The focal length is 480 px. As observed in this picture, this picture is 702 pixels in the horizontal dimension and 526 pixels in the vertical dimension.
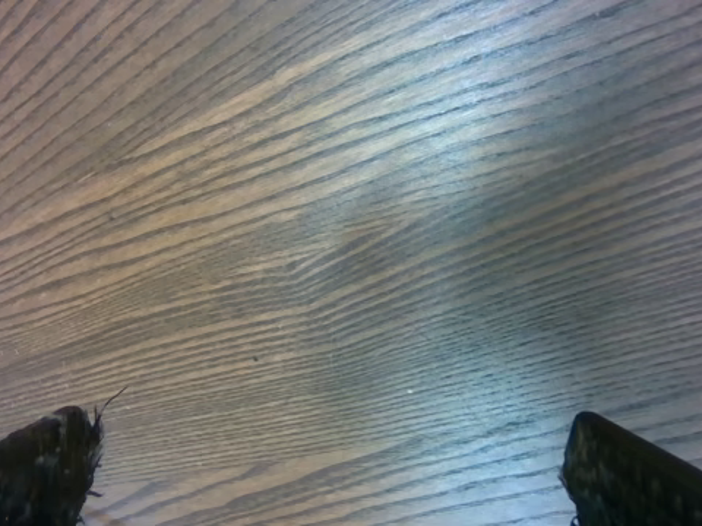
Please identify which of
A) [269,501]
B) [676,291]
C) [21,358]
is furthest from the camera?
[21,358]

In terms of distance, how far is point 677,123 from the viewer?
15.3cm

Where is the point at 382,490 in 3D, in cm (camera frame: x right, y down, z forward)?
(1.4, 10.6, 22.1)

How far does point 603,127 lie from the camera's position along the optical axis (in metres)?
0.16

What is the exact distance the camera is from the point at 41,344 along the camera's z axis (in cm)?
26.4

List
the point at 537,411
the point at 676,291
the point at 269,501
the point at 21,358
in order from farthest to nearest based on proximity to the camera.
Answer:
1. the point at 21,358
2. the point at 269,501
3. the point at 537,411
4. the point at 676,291

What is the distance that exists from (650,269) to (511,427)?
0.264ft

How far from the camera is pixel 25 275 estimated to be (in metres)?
0.25

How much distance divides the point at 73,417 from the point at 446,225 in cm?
13.7

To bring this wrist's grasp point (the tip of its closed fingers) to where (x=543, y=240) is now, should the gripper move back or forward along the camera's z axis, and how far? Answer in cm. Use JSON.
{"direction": "forward", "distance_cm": 7.8}

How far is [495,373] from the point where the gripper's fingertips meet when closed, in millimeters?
114

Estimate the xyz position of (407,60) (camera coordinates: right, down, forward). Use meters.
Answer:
(0.020, -0.073, 0.171)

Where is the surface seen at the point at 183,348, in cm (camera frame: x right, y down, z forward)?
(-8.3, 4.3, 23.4)

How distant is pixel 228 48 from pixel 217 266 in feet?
0.30

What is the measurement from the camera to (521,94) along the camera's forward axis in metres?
0.16

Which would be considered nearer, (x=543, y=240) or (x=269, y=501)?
(x=543, y=240)

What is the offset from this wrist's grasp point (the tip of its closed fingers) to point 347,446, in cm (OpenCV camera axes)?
(0.1, 5.1, 12.5)

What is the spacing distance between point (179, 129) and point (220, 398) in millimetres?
130

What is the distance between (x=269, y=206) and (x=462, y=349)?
0.10 meters

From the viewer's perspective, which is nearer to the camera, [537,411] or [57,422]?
[57,422]

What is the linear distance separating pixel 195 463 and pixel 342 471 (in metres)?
0.09

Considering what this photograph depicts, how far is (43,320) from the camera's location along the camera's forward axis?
25.9 centimetres

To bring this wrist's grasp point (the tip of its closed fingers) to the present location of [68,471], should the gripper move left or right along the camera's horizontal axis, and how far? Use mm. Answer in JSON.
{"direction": "left", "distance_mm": 49}

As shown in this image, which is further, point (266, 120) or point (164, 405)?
point (164, 405)

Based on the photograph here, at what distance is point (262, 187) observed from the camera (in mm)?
200

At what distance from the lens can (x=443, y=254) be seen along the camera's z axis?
18.5 cm

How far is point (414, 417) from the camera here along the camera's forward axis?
0.21 meters
